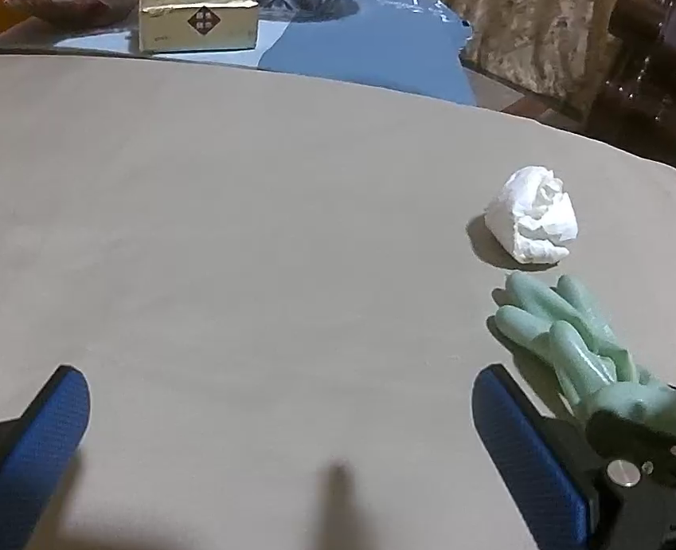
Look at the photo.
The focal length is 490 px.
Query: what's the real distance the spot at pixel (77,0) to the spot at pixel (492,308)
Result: Approximately 476 millimetres
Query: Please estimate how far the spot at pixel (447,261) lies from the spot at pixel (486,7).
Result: Approximately 2079 millimetres
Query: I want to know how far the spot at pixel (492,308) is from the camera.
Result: Approximately 248 millimetres
